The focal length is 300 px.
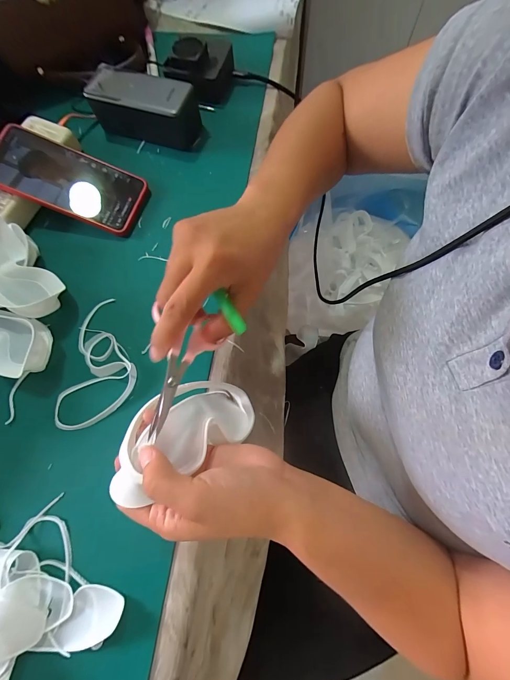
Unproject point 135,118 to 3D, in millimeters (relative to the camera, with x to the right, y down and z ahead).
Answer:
(-144, -266, 366)

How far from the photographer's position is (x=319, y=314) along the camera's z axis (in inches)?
25.72

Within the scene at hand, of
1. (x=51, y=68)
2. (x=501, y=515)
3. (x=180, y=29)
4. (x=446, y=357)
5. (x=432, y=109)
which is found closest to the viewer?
(x=501, y=515)

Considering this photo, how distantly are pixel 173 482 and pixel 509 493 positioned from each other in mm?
196

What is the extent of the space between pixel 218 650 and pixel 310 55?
1.07m

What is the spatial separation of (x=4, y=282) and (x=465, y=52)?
448mm

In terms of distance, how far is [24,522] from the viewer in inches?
11.11

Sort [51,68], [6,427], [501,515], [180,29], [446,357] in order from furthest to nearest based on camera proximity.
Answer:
[180,29] > [51,68] > [6,427] > [446,357] > [501,515]

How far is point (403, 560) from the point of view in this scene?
24.3cm

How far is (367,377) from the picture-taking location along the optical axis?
0.33 meters

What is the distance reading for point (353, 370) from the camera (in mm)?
351

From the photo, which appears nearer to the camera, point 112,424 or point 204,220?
point 204,220

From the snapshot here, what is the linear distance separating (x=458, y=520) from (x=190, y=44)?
21.89 inches

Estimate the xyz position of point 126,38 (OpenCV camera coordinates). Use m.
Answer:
(-0.175, -0.410, 0.414)

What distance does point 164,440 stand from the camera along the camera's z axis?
21.7cm

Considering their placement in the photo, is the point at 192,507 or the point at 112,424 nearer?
the point at 192,507

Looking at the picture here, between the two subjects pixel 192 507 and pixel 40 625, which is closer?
pixel 192 507

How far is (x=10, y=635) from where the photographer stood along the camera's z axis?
245 millimetres

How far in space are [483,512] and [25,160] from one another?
531 millimetres

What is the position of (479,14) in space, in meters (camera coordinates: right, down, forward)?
(0.151, -0.218, 0.204)

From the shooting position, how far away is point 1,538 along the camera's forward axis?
0.917ft

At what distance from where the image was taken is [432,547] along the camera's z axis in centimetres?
26.4

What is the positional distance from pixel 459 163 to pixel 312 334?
0.43m
